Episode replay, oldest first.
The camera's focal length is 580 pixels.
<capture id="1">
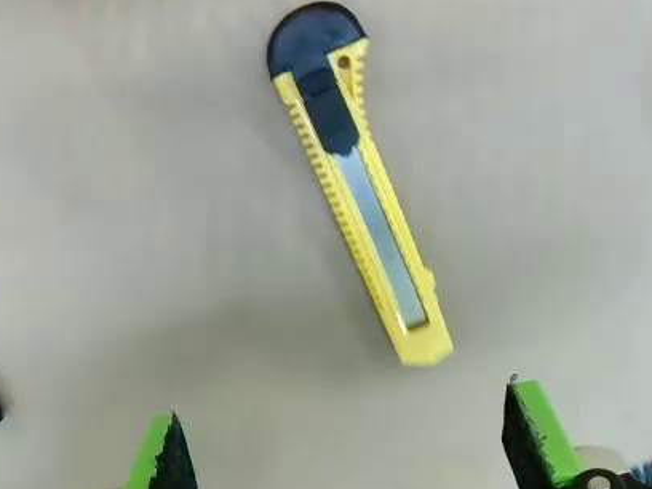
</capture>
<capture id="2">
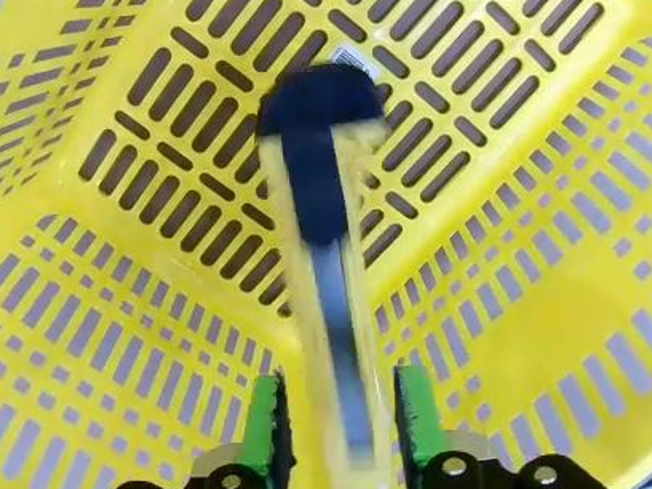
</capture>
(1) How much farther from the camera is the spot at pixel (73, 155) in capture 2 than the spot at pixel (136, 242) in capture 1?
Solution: 6.5 cm
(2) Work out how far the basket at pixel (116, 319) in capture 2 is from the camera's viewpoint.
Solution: 27.0 cm
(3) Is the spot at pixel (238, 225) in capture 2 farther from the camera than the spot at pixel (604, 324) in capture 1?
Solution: yes
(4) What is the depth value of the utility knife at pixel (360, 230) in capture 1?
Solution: 21.7 cm
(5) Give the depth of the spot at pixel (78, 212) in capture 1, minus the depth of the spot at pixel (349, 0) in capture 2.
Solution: -4.1 cm
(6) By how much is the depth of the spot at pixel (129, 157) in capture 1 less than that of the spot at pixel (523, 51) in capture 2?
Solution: 5.5 cm
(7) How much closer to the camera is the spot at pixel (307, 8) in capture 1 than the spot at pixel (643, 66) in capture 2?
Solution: 4.3 cm
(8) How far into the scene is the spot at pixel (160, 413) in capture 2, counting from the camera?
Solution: 25.3 cm
